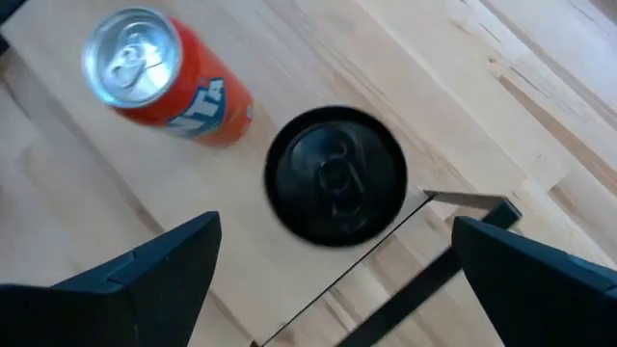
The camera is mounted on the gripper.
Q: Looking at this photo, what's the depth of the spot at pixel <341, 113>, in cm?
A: 12.2 centimetres
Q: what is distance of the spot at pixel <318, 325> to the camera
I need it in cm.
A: 31.7 centimetres
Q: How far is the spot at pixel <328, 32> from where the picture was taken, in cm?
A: 32.8 centimetres
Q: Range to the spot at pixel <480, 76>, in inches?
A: 12.2 inches
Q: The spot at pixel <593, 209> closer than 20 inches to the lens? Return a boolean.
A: true
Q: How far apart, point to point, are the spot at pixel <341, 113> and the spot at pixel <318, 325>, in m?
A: 0.262 metres
